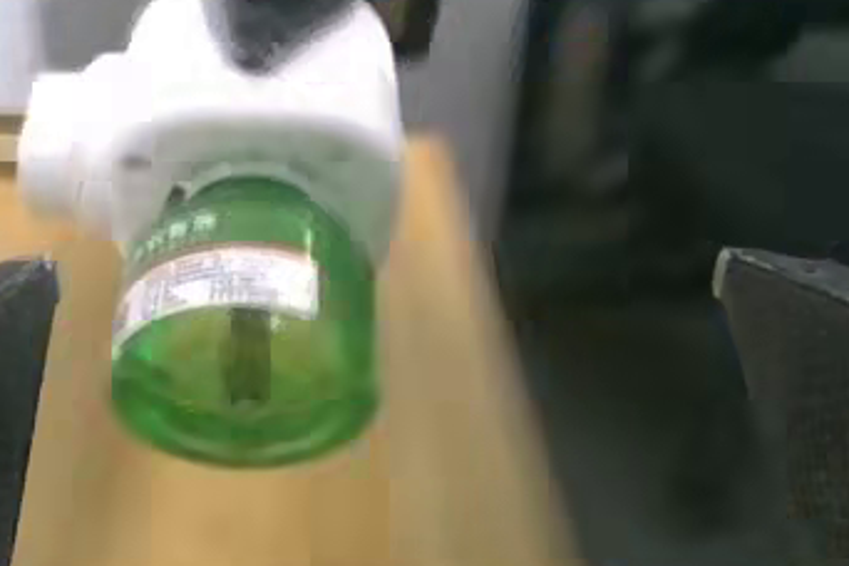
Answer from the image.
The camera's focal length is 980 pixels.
Teleop here, how wide is the green liquid bottle at [247, 318] so I can set the jaws, in centimetres? Use a full sentence.
Answer: The estimated width of the green liquid bottle at [247, 318] is 4.1 centimetres.
